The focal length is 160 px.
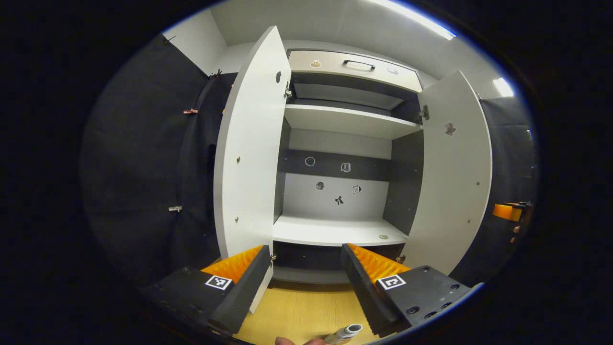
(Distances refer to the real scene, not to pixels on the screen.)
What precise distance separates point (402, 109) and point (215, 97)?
1116 millimetres

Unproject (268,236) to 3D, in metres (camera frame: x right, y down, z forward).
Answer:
(-0.103, 0.195, 0.384)

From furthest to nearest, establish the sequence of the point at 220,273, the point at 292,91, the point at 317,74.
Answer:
the point at 292,91 → the point at 317,74 → the point at 220,273

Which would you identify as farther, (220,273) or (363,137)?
(363,137)

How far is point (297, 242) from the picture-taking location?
16.59 inches

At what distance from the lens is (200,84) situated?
2.301ft

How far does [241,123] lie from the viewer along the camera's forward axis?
0.631 ft

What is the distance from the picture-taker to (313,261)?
553mm

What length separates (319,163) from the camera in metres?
0.665

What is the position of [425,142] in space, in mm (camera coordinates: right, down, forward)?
(398, -124, 383)

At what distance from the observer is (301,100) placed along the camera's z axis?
0.666 meters

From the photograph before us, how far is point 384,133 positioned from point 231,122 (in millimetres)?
610

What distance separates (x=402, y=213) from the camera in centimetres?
49.4

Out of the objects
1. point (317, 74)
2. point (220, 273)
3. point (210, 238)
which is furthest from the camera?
point (210, 238)

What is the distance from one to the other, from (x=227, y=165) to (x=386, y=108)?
2.470ft

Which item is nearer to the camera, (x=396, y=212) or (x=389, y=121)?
(x=389, y=121)

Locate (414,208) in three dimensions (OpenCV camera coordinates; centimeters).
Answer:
(37.2, 13.0, 41.3)

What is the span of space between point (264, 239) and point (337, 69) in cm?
63.4

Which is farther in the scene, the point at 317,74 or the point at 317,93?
the point at 317,93

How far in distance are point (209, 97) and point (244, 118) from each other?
96.0cm

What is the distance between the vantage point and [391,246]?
48.4 centimetres

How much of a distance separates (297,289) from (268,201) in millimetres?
475

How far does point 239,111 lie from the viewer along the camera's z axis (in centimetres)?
18.1
